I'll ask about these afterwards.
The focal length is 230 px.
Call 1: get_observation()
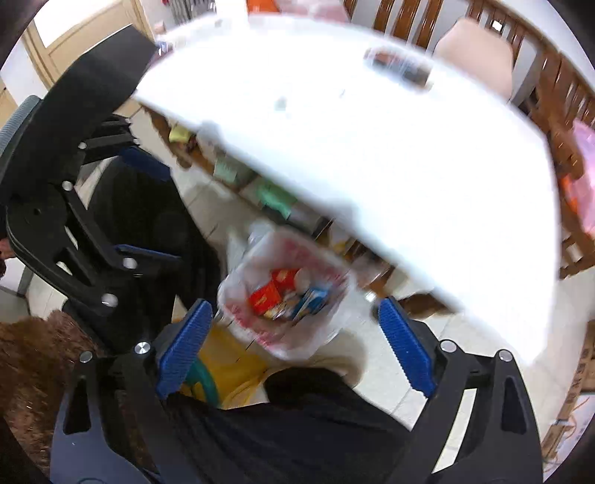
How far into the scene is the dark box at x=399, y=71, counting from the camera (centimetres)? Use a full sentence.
The depth of the dark box at x=399, y=71 is 23.5 cm.
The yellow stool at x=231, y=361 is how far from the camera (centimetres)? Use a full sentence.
In this image, the depth of the yellow stool at x=231, y=361 is roughly 48.1 cm.
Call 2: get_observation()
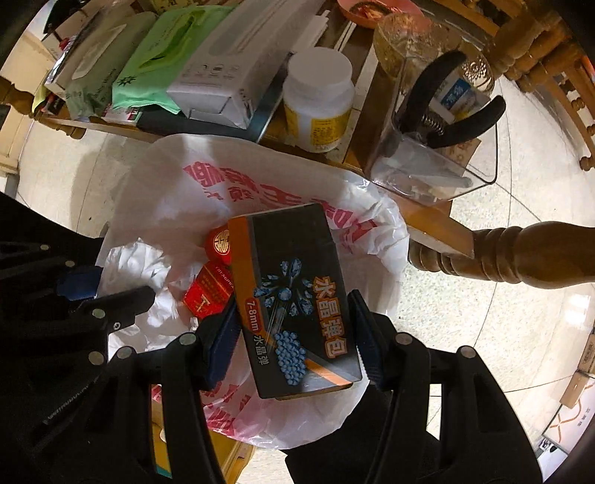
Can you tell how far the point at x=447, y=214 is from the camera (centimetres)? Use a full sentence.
In camera coordinates, the point at x=447, y=214 has a depth of 19.0 cm.
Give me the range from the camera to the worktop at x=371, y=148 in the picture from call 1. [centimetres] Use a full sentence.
In camera coordinates, the worktop at x=371, y=148 in the picture from call 1 has a depth of 19.8 cm.
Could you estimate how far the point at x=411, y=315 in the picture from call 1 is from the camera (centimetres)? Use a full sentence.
The distance between the lens and the point at x=411, y=315 in the picture from call 1 is 39.8 cm.
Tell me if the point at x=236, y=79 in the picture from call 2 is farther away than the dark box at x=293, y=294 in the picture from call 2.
yep
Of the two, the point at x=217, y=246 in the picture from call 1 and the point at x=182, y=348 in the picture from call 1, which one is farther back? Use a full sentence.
Checking the point at x=217, y=246 in the picture from call 1 against the point at x=182, y=348 in the picture from call 1, the farther from the camera turns out to be the point at x=217, y=246 in the picture from call 1.
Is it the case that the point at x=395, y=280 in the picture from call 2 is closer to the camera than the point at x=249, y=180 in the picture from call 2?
yep
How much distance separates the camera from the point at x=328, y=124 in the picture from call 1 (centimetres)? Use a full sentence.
Along the camera's viewing axis, the point at x=328, y=124 in the picture from call 1 is 21.1 cm out.
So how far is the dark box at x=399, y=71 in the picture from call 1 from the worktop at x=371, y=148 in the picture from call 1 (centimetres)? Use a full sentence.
The distance of the dark box at x=399, y=71 in the picture from call 1 from the worktop at x=371, y=148 in the picture from call 1 is about 17.4 cm.
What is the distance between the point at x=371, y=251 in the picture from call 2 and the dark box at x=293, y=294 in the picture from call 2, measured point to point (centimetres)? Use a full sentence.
The real-world distance between the point at x=371, y=251 in the picture from call 2 and the dark box at x=293, y=294 in the picture from call 2 is approximately 7.8 cm.
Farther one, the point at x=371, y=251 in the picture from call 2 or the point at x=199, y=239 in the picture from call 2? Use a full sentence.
Between the point at x=199, y=239 in the picture from call 2 and the point at x=371, y=251 in the picture from call 2, the one that lies farther from the camera is the point at x=199, y=239 in the picture from call 2.
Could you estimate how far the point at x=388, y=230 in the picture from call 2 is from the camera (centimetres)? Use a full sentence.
In camera coordinates, the point at x=388, y=230 in the picture from call 2 has a depth of 14.0 cm.
